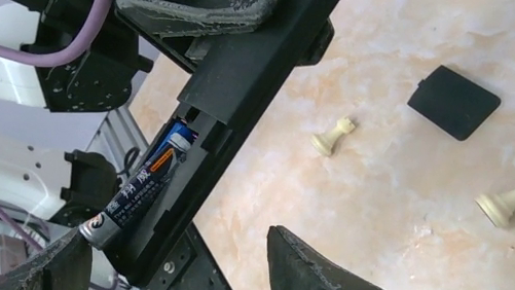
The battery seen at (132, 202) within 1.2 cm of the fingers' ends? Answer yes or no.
No
